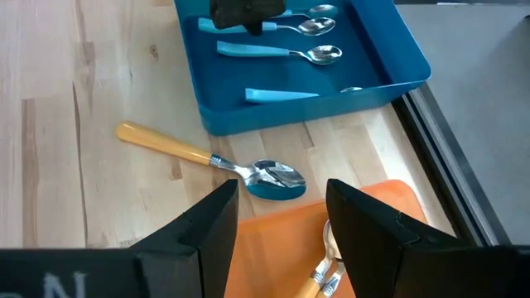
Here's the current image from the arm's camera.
the blue bin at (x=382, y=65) left or right of hand = right
the spoon at (x=275, y=182) offset from fingertips along pointing direction = 13 centimeters
fingers to the blue bin forward along the tool axis = 27 centimeters
Cam view up-or-down from the gripper axis for the blue bin = up
